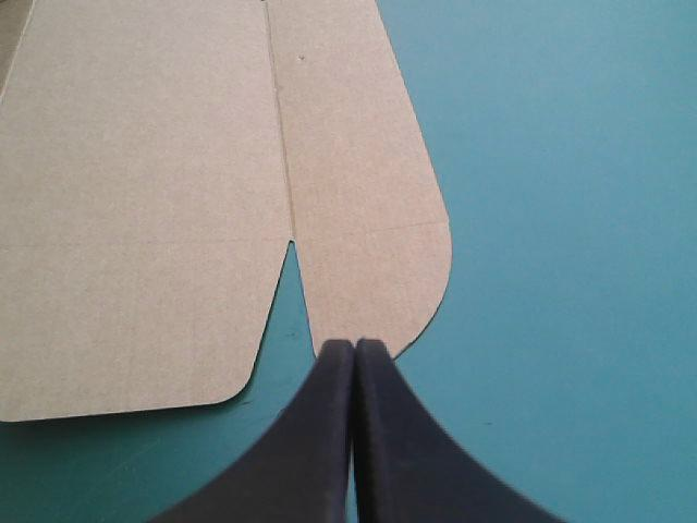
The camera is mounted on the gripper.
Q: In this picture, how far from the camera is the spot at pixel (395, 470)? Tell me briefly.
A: Roughly 7.1 cm from the viewpoint.
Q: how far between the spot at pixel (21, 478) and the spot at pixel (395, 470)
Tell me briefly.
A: roughly 24.9 cm
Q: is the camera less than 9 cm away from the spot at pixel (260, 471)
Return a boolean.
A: True
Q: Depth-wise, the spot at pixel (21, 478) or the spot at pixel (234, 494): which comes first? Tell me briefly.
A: Closer: the spot at pixel (234, 494)
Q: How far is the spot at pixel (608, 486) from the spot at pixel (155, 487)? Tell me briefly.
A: It's about 20.8 cm.
